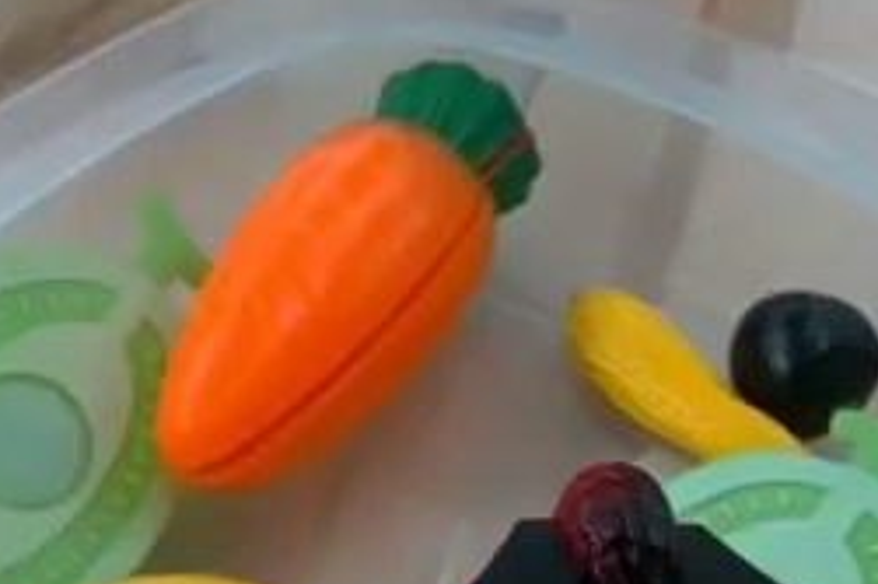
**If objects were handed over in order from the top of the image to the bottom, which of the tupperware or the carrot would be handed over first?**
the tupperware

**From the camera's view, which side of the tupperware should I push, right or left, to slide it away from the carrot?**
left

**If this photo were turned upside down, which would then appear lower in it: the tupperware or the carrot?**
the tupperware

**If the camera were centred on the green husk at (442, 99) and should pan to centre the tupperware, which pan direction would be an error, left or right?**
left

